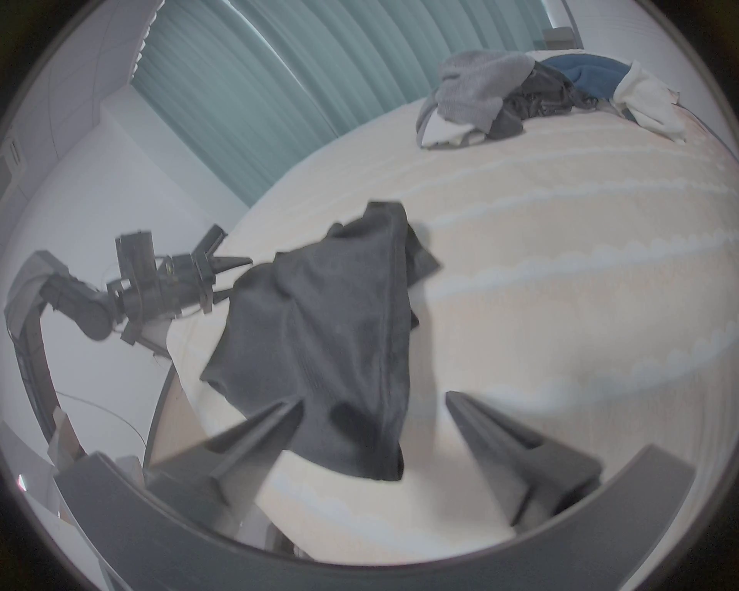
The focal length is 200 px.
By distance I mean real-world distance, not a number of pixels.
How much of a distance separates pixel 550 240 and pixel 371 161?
0.391 meters

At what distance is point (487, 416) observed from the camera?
77mm

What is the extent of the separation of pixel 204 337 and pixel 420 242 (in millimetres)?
466

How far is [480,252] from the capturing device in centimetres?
13.5

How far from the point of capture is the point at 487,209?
152 millimetres

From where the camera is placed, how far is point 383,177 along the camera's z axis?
0.295 meters

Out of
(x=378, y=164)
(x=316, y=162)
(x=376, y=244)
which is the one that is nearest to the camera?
(x=376, y=244)

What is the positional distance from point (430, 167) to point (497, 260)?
0.191 m

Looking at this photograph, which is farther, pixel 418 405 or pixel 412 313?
pixel 412 313

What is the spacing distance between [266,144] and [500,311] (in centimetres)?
224.7

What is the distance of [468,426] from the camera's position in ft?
0.258

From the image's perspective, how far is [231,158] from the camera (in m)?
1.637

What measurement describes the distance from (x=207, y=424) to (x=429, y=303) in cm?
32.3

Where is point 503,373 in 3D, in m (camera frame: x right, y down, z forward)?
(0.071, 0.042, 0.090)

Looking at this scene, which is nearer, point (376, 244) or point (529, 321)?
point (529, 321)

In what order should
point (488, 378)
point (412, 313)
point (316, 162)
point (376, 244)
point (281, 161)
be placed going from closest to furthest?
point (488, 378), point (412, 313), point (376, 244), point (316, 162), point (281, 161)

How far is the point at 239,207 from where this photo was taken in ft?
7.138

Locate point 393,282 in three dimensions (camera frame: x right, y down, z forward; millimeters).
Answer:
(18, -9, 148)

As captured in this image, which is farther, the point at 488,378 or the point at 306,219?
the point at 306,219

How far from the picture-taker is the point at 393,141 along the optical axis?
40.6cm

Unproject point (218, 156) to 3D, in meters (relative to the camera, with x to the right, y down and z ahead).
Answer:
(-1.695, -1.562, 1.612)

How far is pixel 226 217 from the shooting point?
2.046 m

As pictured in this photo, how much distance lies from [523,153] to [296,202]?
1.668 feet
